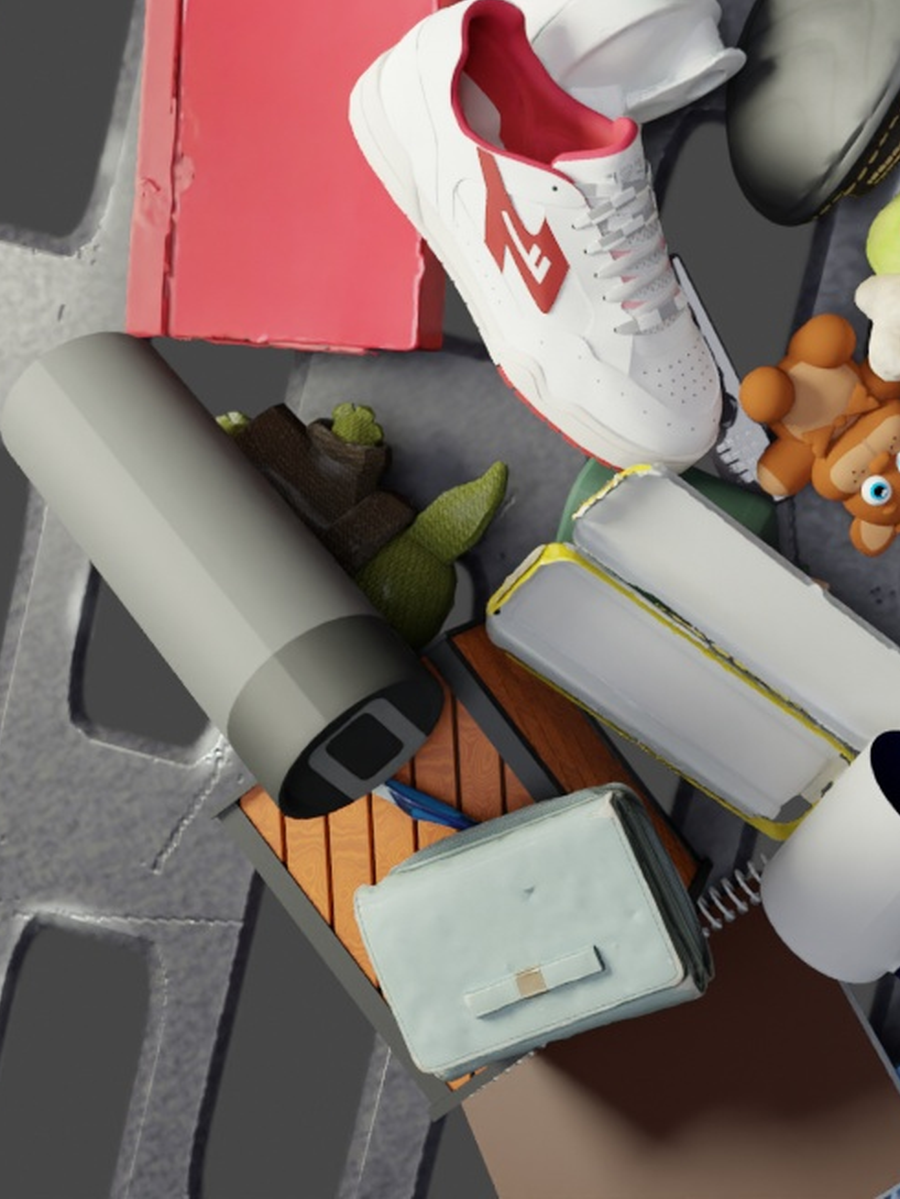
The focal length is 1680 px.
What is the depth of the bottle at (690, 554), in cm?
82.8
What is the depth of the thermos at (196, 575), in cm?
73.8
